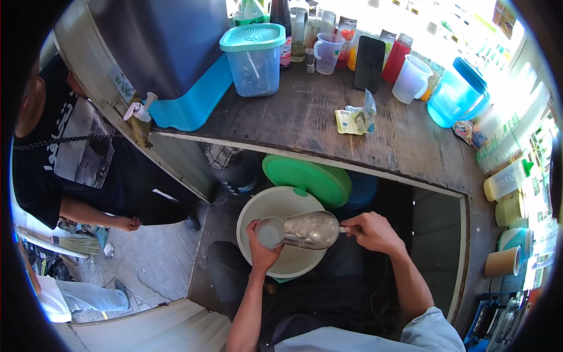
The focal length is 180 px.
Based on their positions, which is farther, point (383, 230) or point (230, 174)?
point (230, 174)

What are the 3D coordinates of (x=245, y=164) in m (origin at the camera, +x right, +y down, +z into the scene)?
(-0.218, -0.071, 0.927)

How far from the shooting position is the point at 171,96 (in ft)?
0.924

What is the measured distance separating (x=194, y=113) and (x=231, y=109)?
91 mm

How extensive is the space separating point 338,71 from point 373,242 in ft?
1.587

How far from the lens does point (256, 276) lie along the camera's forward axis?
424 mm

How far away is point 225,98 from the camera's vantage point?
0.413 meters

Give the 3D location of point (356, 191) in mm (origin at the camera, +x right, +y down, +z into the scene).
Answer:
(324, 65, 809)

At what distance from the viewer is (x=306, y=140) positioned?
0.363 metres

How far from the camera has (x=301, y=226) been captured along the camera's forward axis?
44.2cm

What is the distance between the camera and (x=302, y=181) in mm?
652

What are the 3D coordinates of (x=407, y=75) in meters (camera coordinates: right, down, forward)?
(0.332, -0.284, 0.358)

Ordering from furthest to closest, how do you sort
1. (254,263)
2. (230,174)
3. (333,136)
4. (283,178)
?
(230,174), (283,178), (254,263), (333,136)

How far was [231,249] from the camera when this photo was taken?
1.900 ft

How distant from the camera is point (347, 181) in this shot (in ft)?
1.882

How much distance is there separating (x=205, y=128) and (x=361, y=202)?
674mm

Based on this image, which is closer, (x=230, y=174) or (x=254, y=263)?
(x=254, y=263)

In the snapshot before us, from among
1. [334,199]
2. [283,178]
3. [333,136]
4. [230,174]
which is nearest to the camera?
[333,136]

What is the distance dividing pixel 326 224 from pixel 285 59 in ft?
1.488

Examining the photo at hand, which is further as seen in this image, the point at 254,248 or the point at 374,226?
the point at 254,248

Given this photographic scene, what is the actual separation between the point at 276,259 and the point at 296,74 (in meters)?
0.515

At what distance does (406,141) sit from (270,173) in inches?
20.10

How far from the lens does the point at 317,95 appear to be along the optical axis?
41.9 centimetres
